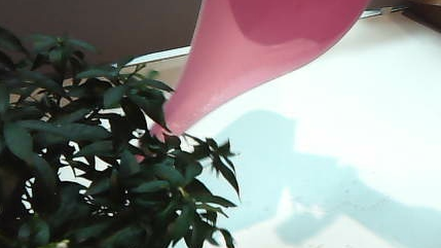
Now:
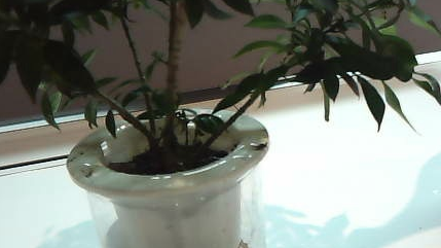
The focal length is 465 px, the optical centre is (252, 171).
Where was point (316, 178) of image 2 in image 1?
hidden
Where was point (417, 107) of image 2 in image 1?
[248, 104]
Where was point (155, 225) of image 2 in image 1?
out of view
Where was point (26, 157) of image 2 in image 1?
out of view
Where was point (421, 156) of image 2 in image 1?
[245, 167]
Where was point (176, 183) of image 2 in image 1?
out of view
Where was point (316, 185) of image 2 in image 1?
hidden
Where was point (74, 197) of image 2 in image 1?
out of view
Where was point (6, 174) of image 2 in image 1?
out of view
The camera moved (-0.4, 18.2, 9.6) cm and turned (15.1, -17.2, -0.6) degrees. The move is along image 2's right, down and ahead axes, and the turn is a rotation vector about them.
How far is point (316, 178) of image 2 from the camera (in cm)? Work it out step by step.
Same point in image 1: hidden, so can't triangulate
Estimated depth ≈ 49.7 cm
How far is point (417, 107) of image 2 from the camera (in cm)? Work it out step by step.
Same point in image 1: (248, 104)
Lens distortion: small
Corrected for the turn = (248, 104) rotated by (-15.1, 17.2, 0.6) degrees = (392, 229)
Shift in y = 229 − 107 = 122 px
Pixels from centre = 229 − 171 = 58 px
Depth = (focal length × move down − pixels from centre × move ahead) / shift = (465 × 18.2 − 58 × 9.6) / 122 = (8463 − 556.8) / 122 = 7906.2 / 122 = 64.8 cm
